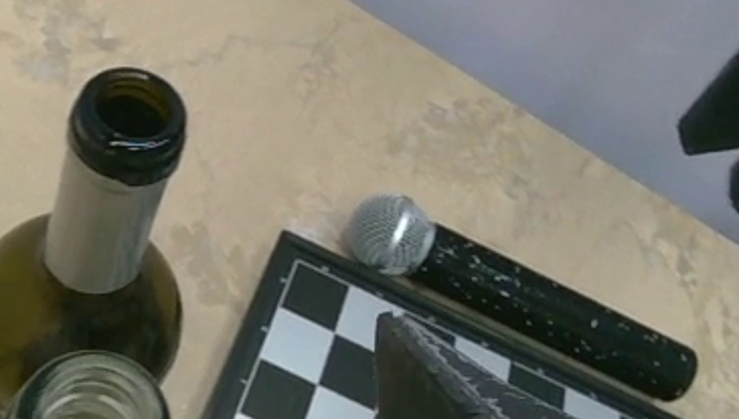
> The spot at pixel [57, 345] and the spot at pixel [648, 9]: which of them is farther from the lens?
spot at pixel [648, 9]
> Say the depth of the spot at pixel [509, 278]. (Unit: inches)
22
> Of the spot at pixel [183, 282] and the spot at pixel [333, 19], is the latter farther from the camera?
Yes.
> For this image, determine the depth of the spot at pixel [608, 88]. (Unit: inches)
28
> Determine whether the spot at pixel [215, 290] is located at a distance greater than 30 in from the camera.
No.
